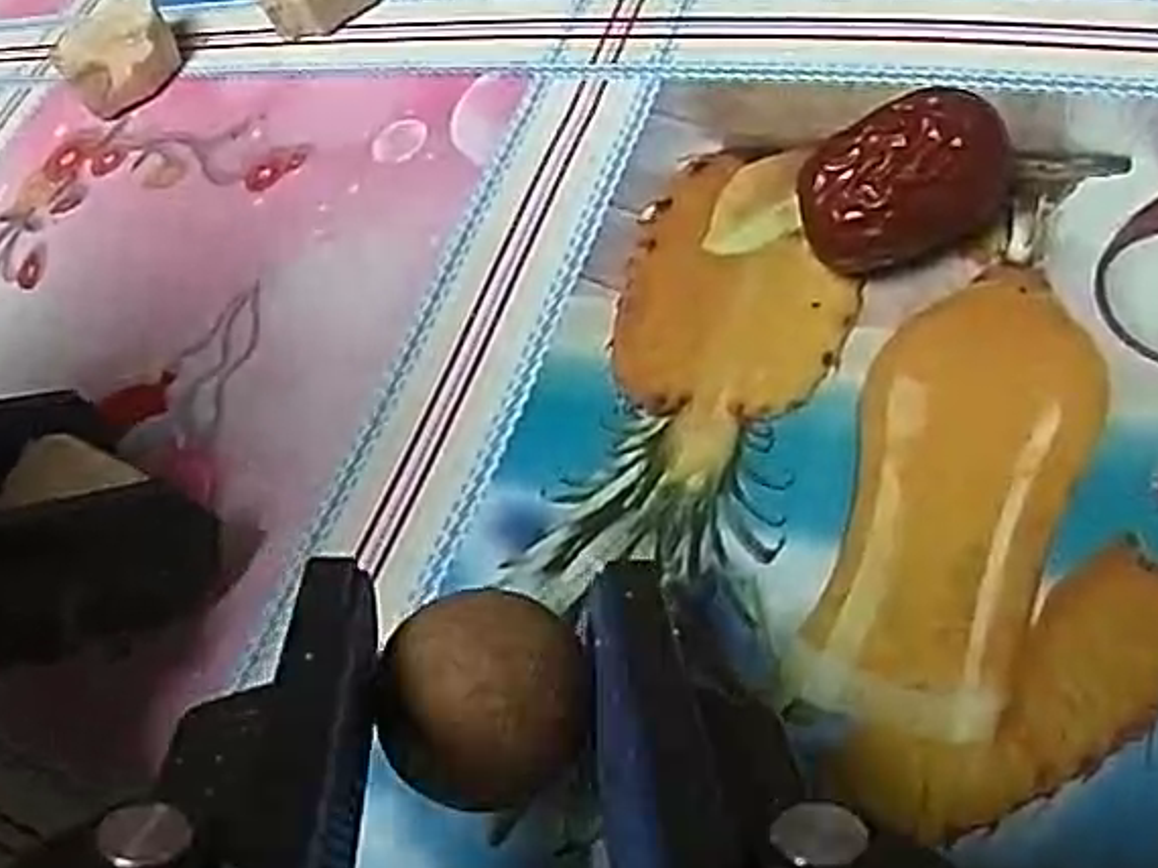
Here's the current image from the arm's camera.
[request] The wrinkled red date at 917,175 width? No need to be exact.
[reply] around 18 millimetres
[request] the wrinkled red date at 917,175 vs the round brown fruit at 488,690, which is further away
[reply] the wrinkled red date
